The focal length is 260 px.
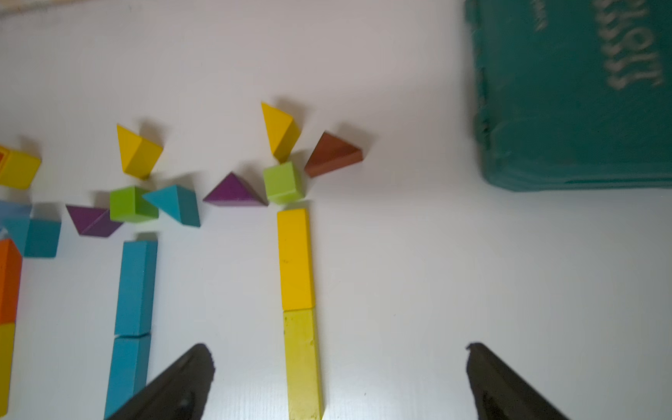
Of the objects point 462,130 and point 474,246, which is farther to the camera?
point 462,130

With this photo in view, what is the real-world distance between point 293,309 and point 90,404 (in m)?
0.238

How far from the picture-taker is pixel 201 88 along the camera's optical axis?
32.1cm

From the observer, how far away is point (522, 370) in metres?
0.226

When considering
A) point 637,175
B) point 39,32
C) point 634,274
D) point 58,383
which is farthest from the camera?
point 39,32

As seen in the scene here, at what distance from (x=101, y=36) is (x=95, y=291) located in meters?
0.321

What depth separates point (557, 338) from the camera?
227mm

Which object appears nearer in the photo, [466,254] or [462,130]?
[466,254]

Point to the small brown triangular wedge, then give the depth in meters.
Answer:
[332,154], 0.256 meters

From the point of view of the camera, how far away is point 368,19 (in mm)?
309

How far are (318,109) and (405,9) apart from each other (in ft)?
0.493

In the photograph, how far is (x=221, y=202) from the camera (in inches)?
10.62

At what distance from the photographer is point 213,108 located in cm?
31.3

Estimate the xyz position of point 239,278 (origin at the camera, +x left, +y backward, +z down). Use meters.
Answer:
(0.102, -0.272, 0.067)

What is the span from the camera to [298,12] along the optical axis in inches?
12.75

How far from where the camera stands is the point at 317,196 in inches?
10.92

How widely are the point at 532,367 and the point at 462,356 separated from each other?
58mm

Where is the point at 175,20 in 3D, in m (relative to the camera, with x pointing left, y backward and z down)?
(0.215, -0.347, -0.236)
